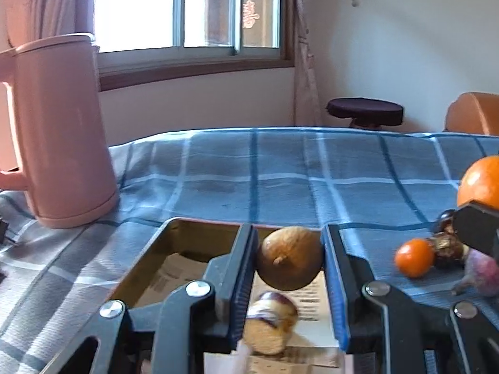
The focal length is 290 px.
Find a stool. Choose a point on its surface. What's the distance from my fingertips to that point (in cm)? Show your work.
Where the fingertips would meet: pixel (287, 235), depth ≈ 13.1 cm
Stool: pixel (364, 111), depth ≈ 203.0 cm
Forward = object depth − fingertip depth = 203.0 − 13.1 = 189.9 cm
Right of the fingertips ≈ 54.3 cm
Down from the fingertips ≈ -37.6 cm
Total distance = √(forward² + right² + down²) = √(189.9² + 54.3² + (-37.6)²) = 201.1 cm
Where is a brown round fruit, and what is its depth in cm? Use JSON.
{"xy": [289, 256], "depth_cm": 10.2}
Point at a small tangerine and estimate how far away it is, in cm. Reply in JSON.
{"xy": [413, 257], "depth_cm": 22.6}
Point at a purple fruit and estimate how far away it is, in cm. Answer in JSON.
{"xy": [486, 275], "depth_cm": 18.4}
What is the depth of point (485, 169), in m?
0.096
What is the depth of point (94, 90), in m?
0.305
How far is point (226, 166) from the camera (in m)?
0.409
